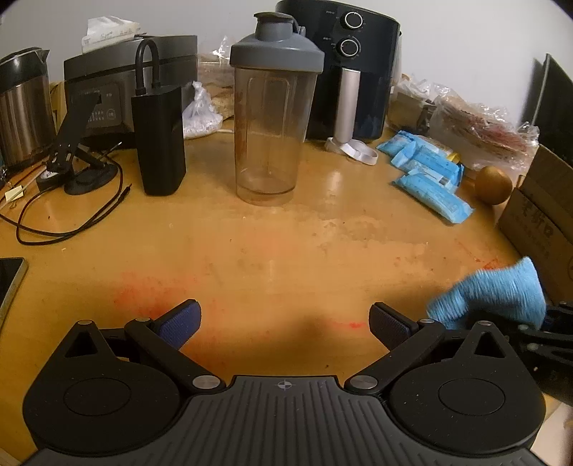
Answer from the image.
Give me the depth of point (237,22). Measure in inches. Estimated at 24.7 in.
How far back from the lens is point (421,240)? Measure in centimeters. It's about 28.9 cm away.
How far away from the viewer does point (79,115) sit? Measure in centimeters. It's roughly 25.6 cm from the lens.
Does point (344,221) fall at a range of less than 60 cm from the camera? yes
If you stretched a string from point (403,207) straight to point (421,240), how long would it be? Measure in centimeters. The distance is about 7.1 cm.
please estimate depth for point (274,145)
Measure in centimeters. Approximately 25.9 cm.
